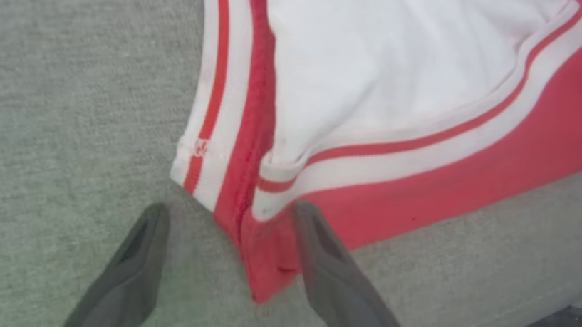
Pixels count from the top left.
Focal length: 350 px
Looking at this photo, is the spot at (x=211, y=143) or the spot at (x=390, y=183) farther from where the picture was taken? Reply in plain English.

When the spot at (x=211, y=143) and the spot at (x=390, y=183) are compared by camera distance, the farther is the spot at (x=390, y=183).

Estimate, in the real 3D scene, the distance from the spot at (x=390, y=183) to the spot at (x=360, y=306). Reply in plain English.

The Euclidean distance from the spot at (x=390, y=183) to the spot at (x=360, y=306) measures 6.1 cm.

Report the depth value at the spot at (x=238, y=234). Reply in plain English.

The depth at the spot at (x=238, y=234) is 10.4 cm.

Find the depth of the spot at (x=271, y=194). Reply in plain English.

The distance between the lens and the spot at (x=271, y=194) is 10.3 cm.

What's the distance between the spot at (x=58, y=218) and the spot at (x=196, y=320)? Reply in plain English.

The vector from the spot at (x=58, y=218) to the spot at (x=196, y=320) has a length of 5.0 cm.

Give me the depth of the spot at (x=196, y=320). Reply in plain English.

The spot at (x=196, y=320) has a depth from the camera of 10.2 cm.

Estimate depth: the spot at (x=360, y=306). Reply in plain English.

In camera coordinates, the spot at (x=360, y=306) has a depth of 7.1 cm.

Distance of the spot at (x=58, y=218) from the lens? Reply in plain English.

Looking through the camera, the spot at (x=58, y=218) is about 8.9 cm away.

